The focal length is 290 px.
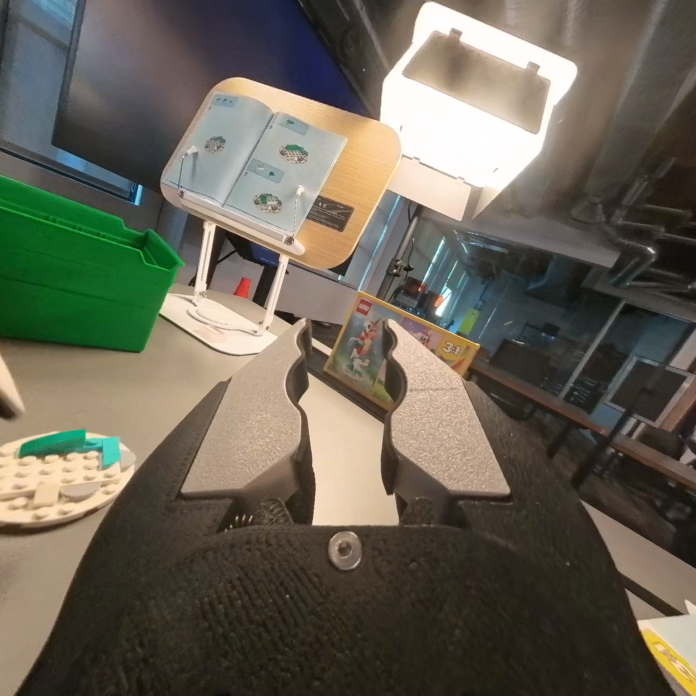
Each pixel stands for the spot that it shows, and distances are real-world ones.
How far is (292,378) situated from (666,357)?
6.781 m

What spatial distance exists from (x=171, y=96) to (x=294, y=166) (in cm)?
108.6

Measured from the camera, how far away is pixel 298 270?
3912 mm

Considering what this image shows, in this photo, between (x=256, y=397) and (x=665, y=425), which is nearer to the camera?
(x=256, y=397)

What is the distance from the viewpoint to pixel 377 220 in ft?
15.960

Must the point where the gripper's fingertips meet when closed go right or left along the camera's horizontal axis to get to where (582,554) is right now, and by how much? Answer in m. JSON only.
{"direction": "right", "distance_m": 0.043}

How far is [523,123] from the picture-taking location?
34.7cm

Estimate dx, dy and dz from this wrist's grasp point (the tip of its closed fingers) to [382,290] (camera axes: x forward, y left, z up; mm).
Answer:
(540, -82, 122)

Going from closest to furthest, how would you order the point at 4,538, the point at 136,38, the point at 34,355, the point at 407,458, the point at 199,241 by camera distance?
1. the point at 407,458
2. the point at 4,538
3. the point at 34,355
4. the point at 136,38
5. the point at 199,241

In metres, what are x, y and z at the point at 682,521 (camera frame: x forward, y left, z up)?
(1.453, -1.663, -0.861)

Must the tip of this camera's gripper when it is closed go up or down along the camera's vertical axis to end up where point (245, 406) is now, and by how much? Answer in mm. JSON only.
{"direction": "down", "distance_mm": 31}

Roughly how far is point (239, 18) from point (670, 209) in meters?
4.595

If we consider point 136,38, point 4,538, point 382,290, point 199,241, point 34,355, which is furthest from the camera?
point 199,241

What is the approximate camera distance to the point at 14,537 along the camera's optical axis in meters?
0.123

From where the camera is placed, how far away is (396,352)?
0.355 ft

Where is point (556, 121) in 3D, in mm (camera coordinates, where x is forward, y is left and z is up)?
(2519, -1800, 1950)

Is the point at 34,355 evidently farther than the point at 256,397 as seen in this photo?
Yes

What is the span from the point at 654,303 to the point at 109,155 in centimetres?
652.5

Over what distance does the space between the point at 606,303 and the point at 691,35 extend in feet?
13.668

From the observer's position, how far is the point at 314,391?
0.393m

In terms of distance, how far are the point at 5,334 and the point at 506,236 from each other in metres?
5.354

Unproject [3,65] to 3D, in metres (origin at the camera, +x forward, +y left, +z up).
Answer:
(1.623, 1.917, 1.570)

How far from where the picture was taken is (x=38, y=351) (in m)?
0.237

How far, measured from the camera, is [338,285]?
481.6cm

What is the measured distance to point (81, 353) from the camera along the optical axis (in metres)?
0.257

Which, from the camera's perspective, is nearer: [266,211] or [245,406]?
[245,406]

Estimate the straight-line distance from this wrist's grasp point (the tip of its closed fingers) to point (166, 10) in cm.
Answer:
149.9
